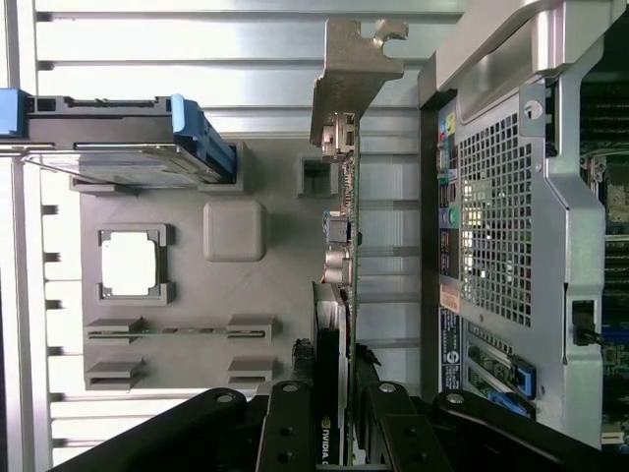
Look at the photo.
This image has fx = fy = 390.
Question: Work out how far the gpu at column 347, row 255 is from the camera's viewpoint.
Options: 15.0 cm | 8.8 cm
Answer: 15.0 cm

Question: Work out how far the spot at pixel column 505, row 246 is from the camera's viewpoint.
Options: 21.6 cm | 6.3 cm | 39.9 cm | 11.6 cm
Answer: 21.6 cm

Question: Work out how far the spot at pixel column 454, row 72 is from the camera's viewpoint.
Options: 83.6 cm | 13.4 cm | 24.6 cm | 45.4 cm
Answer: 24.6 cm

Question: Work out how far the spot at pixel column 206, row 128 is from the camera's viewpoint.
Options: 41.3 cm | 19.6 cm | 9.3 cm | 4.4 cm
Answer: 19.6 cm

Question: Work out how far the spot at pixel column 313, row 238 is from the camera's viewpoint.
Options: 19.5 cm | 54.3 cm | 90.6 cm | 32.5 cm
Answer: 32.5 cm

Question: Work out how far the spot at pixel column 451, row 383 is from the camera's viewpoint.
Options: 21.8 cm | 31.7 cm
Answer: 31.7 cm

